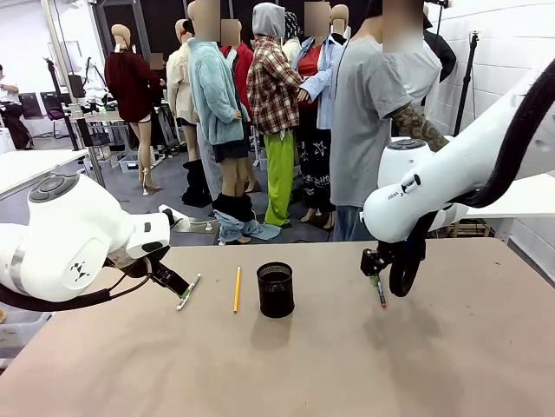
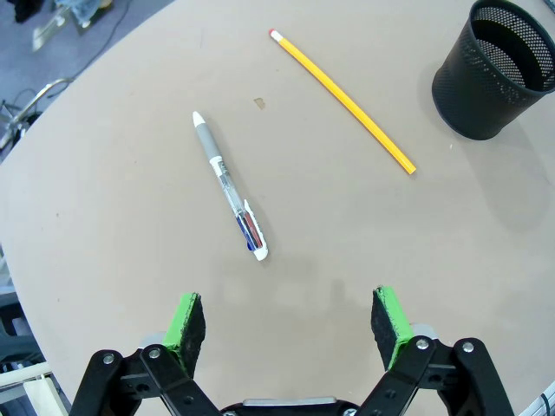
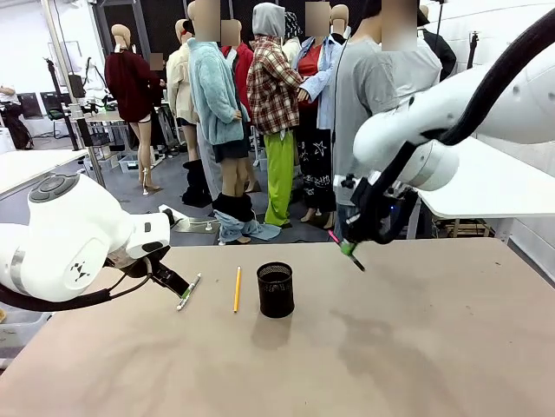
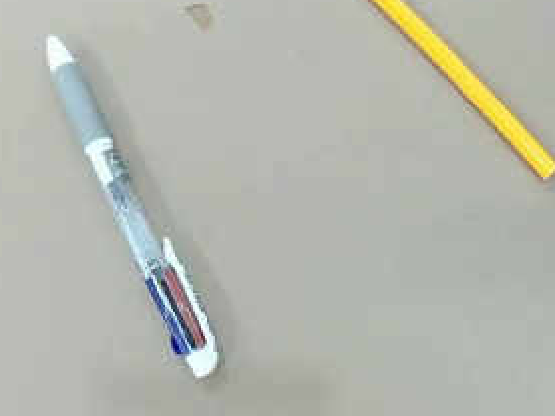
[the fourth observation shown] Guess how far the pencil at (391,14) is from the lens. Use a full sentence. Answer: The range from the camera to the pencil at (391,14) is 262 mm.
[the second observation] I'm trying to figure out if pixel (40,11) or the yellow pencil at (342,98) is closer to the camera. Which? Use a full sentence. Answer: Of pixel (40,11) and the yellow pencil at (342,98), the shallower in depth is the yellow pencil at (342,98).
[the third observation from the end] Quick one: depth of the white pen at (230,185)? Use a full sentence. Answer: From the lens, the white pen at (230,185) is about 258 mm away.
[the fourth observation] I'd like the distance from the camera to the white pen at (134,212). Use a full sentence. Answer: The white pen at (134,212) has a depth from the camera of 257 mm.
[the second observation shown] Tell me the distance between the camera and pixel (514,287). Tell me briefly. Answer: Pixel (514,287) has a depth from the camera of 217 mm.
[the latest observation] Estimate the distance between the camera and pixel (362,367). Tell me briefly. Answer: The range from the camera to pixel (362,367) is 243 mm.
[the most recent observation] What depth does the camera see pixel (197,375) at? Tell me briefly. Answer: The z-distance from the camera to pixel (197,375) is 242 mm.
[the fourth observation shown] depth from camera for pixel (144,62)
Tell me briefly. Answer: Pixel (144,62) is at a depth of 272 mm.
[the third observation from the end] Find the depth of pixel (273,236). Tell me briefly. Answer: The camera is separated from pixel (273,236) by 253 mm.
